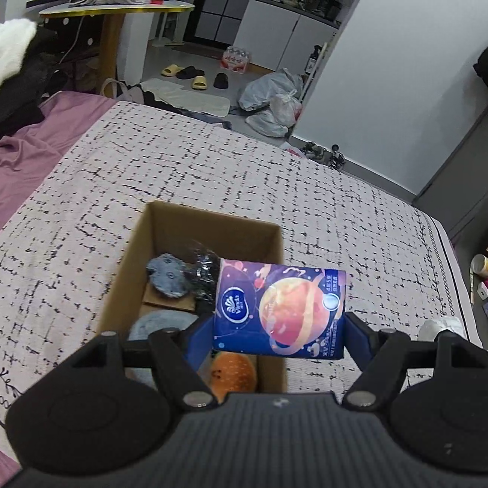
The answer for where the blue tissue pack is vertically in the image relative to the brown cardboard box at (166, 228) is down.
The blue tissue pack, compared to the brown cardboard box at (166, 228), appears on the right side in the image.
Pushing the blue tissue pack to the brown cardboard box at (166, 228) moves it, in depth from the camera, farther
